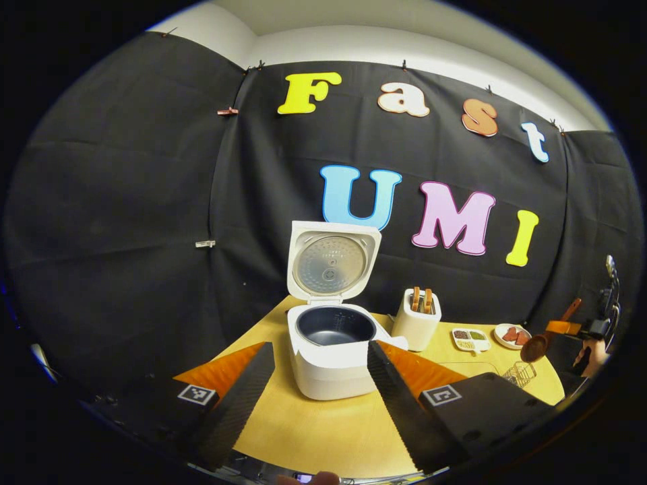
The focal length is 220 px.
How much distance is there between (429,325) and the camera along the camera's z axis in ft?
1.777

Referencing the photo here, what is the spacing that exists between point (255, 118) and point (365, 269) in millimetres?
909

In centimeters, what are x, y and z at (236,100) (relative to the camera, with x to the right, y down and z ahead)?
(-43.5, -83.6, 80.7)

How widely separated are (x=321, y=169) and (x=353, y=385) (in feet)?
2.739

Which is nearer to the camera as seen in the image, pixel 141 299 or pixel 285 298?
pixel 141 299

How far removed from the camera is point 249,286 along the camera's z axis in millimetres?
989

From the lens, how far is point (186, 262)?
0.788m

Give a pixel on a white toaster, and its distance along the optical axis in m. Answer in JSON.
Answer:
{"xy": [417, 323], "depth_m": 0.550}

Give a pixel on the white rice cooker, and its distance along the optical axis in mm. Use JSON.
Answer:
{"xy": [331, 350], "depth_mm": 346}

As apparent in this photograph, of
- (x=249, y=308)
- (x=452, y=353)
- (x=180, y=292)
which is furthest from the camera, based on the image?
(x=249, y=308)

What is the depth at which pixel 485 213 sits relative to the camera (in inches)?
27.86

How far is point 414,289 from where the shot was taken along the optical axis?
62.8cm

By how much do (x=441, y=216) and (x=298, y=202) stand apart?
1.955 ft

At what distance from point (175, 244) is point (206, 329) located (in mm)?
538

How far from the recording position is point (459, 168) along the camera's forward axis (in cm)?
72.3

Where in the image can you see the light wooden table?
(317, 432)

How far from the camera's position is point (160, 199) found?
62.3 centimetres

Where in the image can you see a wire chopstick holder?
(519,372)

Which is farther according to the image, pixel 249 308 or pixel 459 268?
pixel 249 308

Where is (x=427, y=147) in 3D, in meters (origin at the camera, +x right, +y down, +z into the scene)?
(0.437, -0.457, 0.746)

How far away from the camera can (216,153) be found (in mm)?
835
